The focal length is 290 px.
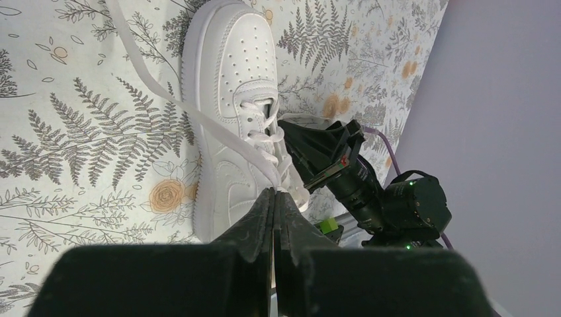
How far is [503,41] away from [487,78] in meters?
0.08

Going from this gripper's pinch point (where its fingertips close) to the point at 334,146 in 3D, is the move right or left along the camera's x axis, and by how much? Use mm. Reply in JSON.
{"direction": "right", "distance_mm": 70}

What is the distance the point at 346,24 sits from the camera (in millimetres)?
420

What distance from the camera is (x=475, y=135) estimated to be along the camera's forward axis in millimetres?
675

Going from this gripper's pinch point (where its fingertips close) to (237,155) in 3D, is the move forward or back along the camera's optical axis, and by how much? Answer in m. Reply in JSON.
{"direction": "forward", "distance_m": 0.121}

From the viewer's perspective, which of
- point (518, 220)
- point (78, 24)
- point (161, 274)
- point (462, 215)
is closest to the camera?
point (161, 274)

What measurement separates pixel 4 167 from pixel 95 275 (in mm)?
245

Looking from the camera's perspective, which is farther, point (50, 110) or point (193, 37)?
point (193, 37)

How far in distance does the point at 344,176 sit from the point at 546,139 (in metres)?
0.54

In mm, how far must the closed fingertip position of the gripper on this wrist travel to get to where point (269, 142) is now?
140

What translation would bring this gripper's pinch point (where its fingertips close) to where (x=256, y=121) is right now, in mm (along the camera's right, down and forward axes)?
(-23, -58, 127)

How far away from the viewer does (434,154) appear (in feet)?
2.41

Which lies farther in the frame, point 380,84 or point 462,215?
point 462,215

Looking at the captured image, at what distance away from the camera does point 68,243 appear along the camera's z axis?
0.25 m

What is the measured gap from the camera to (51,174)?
0.728 feet

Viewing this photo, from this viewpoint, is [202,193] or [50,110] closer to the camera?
[50,110]

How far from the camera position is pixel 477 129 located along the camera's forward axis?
26.42 inches

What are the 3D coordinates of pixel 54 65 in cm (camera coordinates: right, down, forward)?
(-16.2, -6.8, 20.0)

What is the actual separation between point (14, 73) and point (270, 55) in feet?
0.65

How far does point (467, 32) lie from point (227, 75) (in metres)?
0.68

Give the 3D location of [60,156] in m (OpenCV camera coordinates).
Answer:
(-0.175, -0.004, 0.222)

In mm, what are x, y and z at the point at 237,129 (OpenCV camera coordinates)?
(-42, -31, 270)

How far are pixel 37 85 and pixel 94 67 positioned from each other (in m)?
0.04

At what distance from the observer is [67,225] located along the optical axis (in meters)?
0.24

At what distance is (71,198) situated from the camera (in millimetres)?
239

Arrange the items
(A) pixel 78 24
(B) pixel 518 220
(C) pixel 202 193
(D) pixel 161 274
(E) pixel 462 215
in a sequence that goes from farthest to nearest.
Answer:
(E) pixel 462 215, (B) pixel 518 220, (C) pixel 202 193, (A) pixel 78 24, (D) pixel 161 274

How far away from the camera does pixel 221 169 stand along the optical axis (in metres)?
0.28
